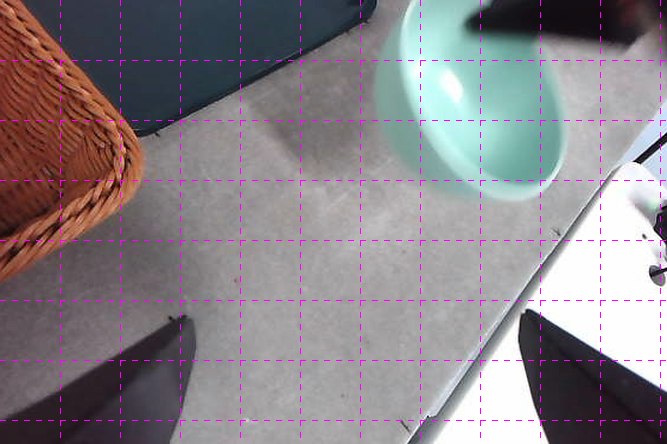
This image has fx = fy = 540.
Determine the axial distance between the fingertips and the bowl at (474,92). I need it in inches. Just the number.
10.4
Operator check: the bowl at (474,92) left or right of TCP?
right
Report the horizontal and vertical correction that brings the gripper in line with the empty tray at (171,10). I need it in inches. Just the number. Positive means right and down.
-5.4, -2.4
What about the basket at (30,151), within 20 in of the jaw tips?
Yes
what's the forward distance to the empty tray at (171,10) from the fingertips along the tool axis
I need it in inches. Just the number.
12.4
